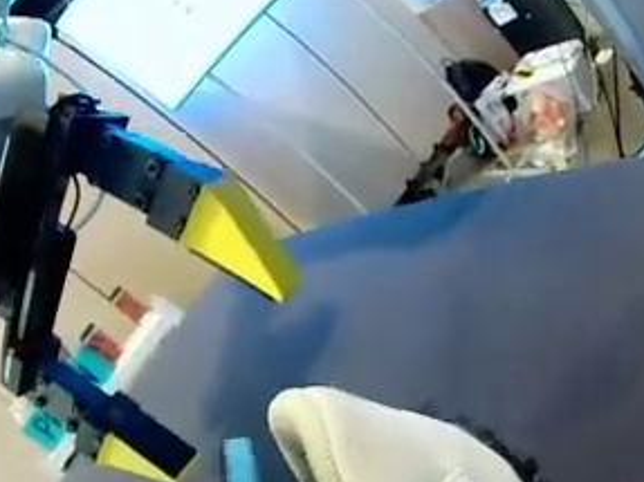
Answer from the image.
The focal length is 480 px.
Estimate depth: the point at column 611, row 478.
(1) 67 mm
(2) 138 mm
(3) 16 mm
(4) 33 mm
(2) 138 mm

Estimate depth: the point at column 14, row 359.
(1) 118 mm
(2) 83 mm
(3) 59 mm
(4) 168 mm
(4) 168 mm

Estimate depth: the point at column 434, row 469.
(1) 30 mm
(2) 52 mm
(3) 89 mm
(3) 89 mm

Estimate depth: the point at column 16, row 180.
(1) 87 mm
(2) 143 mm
(2) 143 mm

